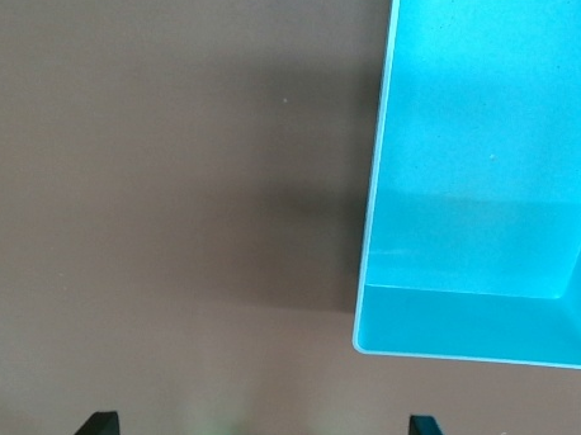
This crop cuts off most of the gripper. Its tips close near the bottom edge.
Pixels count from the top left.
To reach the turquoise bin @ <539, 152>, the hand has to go right.
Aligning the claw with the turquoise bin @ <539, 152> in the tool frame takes 0.234 metres right and 0.115 metres up.
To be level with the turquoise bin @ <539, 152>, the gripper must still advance 0.301 metres.
